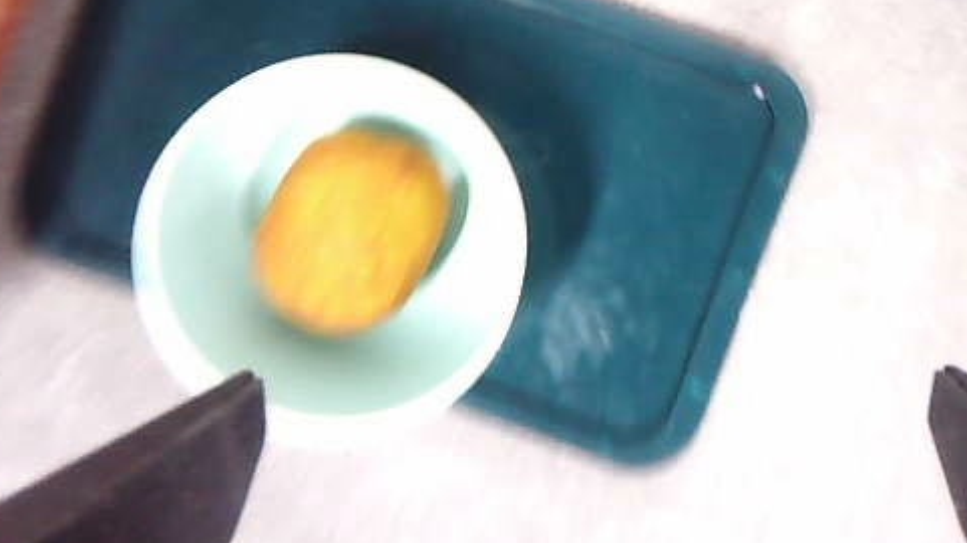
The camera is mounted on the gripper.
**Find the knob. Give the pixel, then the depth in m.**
This image doesn't seem to have a knob in it.

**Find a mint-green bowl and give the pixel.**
[200, 304]

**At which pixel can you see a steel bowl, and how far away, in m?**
I can't find the steel bowl in this picture.

